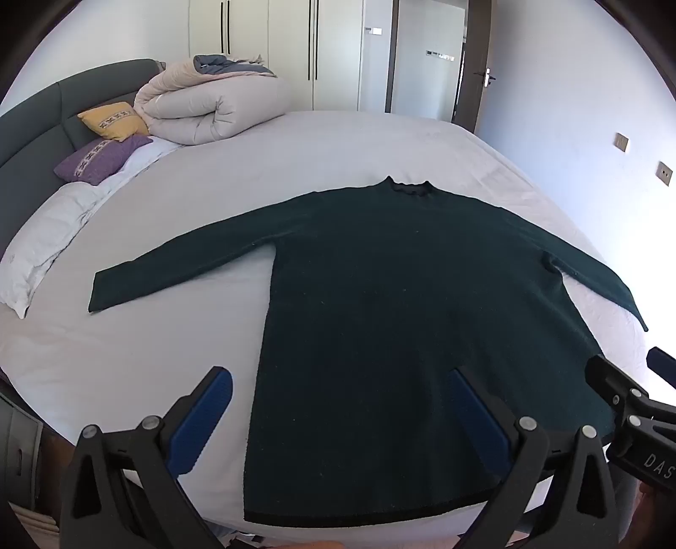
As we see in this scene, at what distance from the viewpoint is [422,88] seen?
83.88 inches

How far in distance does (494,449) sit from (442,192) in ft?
1.976

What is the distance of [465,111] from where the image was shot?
5.708ft

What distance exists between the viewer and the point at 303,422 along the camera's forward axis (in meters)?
0.228

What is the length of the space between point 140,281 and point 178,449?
1.374 ft

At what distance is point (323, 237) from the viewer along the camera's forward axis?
1.424 feet

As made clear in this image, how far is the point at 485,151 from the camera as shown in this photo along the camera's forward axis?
836 millimetres

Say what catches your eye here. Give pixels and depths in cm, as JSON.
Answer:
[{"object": "bed", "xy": [338, 139], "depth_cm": 81.9}, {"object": "sweater", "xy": [380, 317], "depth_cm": 32.3}]

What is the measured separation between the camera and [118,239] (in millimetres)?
430

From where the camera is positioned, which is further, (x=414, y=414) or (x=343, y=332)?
(x=343, y=332)

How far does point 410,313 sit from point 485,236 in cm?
26.8

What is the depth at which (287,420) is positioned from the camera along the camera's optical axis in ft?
0.750

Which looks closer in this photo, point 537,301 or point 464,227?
point 537,301

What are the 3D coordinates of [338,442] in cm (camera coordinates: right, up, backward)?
(0.1, -14.3, -21.4)

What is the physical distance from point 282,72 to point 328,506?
2.493m

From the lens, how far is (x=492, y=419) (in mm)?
68

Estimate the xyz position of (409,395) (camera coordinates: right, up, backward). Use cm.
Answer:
(7.7, -11.1, -25.1)

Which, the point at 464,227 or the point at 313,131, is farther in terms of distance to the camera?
the point at 313,131
